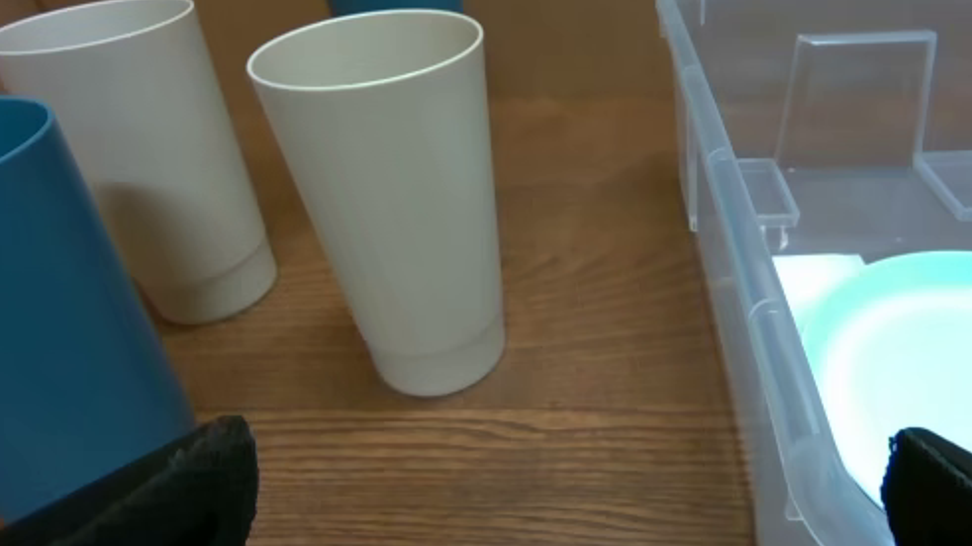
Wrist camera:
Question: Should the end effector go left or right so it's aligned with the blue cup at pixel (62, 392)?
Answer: left

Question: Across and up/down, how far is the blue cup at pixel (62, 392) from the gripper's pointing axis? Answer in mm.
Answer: 176 mm to the left, then 76 mm down

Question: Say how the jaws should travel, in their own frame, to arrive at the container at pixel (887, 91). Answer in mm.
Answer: 209 mm to the right, then 38 mm down, then 356 mm forward

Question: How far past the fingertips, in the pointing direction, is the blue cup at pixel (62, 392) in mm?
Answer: about 99 mm

